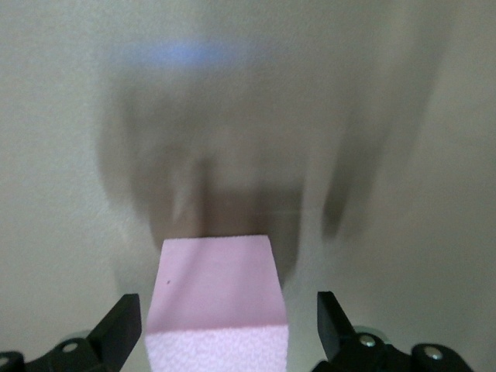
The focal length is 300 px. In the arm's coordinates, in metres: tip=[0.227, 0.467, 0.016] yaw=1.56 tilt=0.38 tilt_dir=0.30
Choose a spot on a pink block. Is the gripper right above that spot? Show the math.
Pink block: pixel (217, 298)
Where the gripper would land: (227, 272)
Gap right in the picture ~ -0.006 m
Gap up in the picture ~ 0.028 m (measured parallel to the ground, though from here the point appears below the landing spot)
Picture right, in the arm's axes = (cos(yaw), sin(yaw)) = (cos(1.56), sin(1.56)) = (0.011, 1.000)
Picture up, in the arm's axes = (-sin(yaw), cos(yaw)) = (-1.000, 0.011)
Move = gap right * picture right + gap up * picture up = -0.006 * (0.011, 1.000) + 0.028 * (-1.000, 0.011) = (-0.028, -0.006) m
New position = tip + move = (0.227, 0.467) + (-0.028, -0.006) = (0.199, 0.461) m
Length of the move = sqrt((-0.028)**2 + (-0.006)**2) = 0.029 m
Lined up (within 0.02 m)? 0.029 >= 0.02, so no
